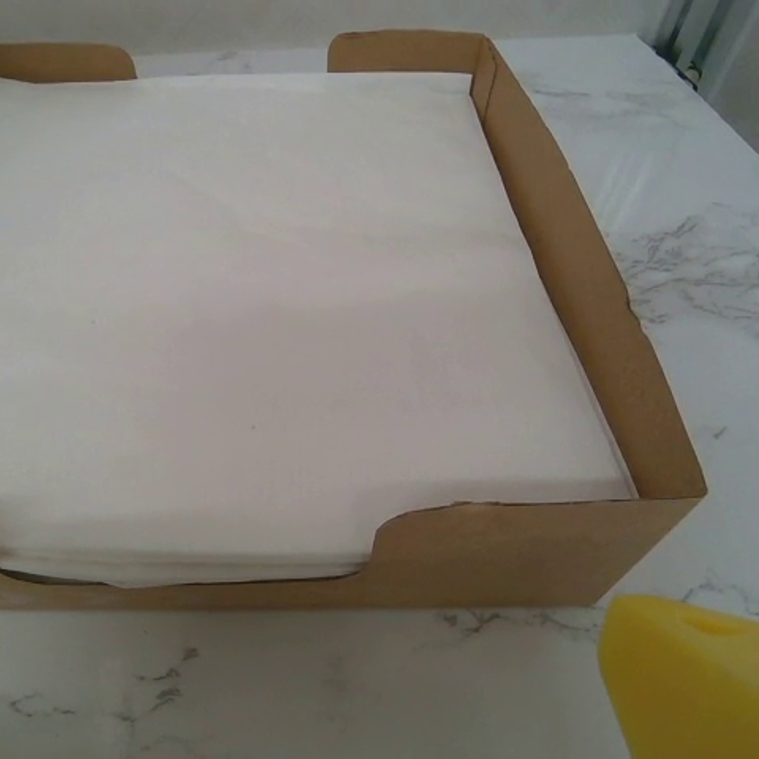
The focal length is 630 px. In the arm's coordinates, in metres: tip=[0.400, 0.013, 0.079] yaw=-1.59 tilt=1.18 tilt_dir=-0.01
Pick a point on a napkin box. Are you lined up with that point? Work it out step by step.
Napkin box: at (530, 538)
Going straight down, the gripper lands at: (299, 729)
Error right in the picture ~ 0.048 m
Error up in the picture ~ 0.027 m
Picture right, in the arm's axes = (cos(yaw), sin(yaw)) = (cos(-1.59), sin(-1.59)) = (-0.019, -1.000)
Picture up, in the arm's axes = (-sin(yaw), cos(yaw)) = (1.000, -0.019)
Move = error right * picture right + error up * picture up = 0.048 * (-0.019, -1.000) + 0.027 * (1.000, -0.019) = (0.026, -0.049) m
Target = tip + move = (0.400, 0.013) + (0.026, -0.049) = (0.426, -0.036) m
Length of the move = sqrt(0.026**2 + (-0.049)**2) = 0.055 m
Lined up (within 0.02 m)? 0.055 >= 0.02, so no
